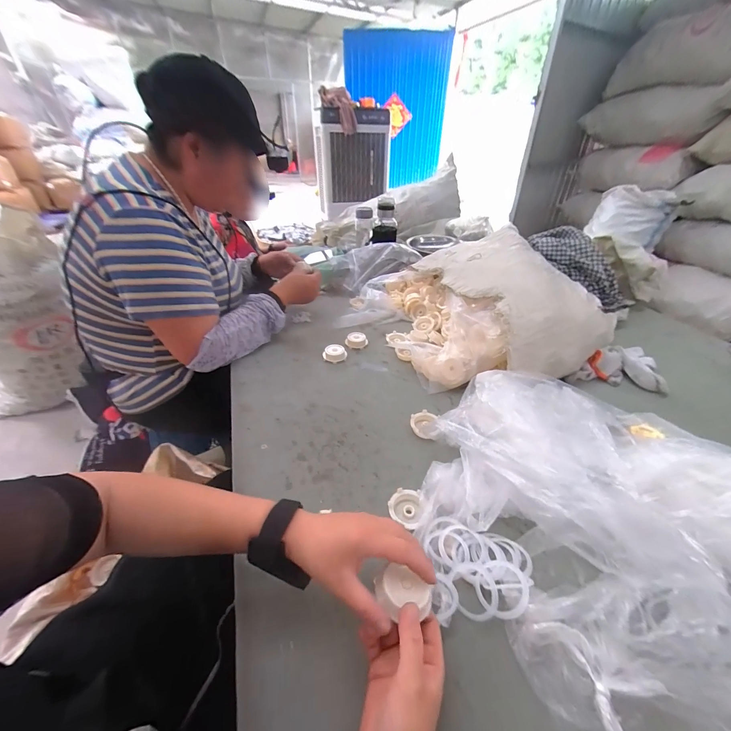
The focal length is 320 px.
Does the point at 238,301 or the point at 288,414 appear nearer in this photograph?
the point at 288,414

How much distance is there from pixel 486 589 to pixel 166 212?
768 millimetres

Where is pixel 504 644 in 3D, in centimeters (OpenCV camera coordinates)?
(13.8, 27.7, 31.8)

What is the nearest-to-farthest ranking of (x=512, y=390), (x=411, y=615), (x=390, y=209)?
(x=411, y=615), (x=512, y=390), (x=390, y=209)

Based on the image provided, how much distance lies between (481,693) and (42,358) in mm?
1896

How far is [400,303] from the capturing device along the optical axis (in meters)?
0.918

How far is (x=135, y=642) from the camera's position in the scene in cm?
40.0

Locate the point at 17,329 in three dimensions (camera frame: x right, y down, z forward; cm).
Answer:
(-139.3, -14.2, 128.2)

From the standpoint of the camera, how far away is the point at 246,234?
1537 millimetres

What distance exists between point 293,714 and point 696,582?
1.235ft

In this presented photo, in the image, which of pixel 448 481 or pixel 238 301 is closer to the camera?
pixel 448 481

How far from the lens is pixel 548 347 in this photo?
614mm

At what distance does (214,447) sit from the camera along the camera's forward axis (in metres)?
0.962

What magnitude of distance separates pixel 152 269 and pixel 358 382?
1.457 ft

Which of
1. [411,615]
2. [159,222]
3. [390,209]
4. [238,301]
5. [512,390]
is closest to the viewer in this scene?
[411,615]

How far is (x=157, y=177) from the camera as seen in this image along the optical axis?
656mm

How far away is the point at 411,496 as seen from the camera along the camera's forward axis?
17.64 inches

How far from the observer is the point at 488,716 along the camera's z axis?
0.938 feet

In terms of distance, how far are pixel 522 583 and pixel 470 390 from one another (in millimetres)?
281

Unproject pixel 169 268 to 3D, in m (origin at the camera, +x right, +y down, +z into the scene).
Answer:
(-0.371, -0.184, 0.607)

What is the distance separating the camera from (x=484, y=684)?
301mm

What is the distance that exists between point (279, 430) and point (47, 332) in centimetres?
146.4
